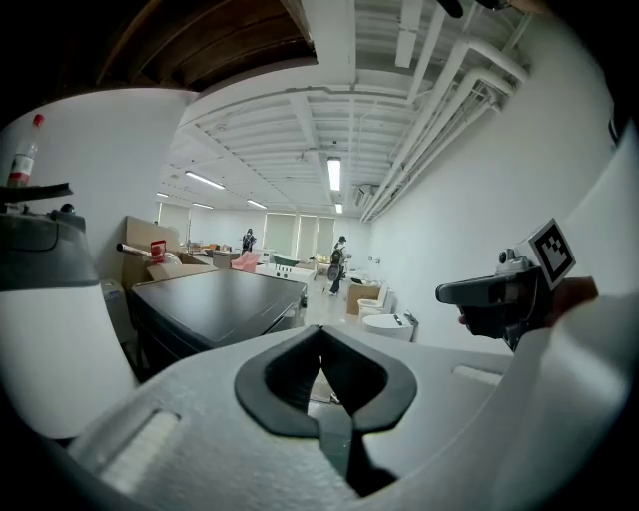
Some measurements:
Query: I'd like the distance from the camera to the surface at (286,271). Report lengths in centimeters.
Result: 368
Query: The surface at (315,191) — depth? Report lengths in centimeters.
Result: 421
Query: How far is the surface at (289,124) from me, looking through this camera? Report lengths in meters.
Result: 1.66
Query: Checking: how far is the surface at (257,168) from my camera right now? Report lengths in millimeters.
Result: 3047
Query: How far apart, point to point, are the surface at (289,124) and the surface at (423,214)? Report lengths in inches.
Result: 90
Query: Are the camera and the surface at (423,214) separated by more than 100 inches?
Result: Nope
